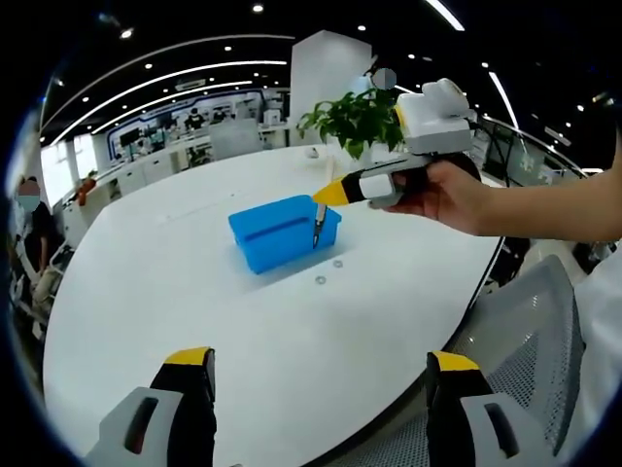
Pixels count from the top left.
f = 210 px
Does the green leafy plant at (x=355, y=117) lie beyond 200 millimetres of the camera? Yes
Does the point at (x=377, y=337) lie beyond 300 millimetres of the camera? No
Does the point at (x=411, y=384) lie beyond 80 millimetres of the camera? Yes
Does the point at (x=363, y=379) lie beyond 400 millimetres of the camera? No
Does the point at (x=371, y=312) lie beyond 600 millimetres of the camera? No
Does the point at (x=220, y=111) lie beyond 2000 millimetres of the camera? Yes
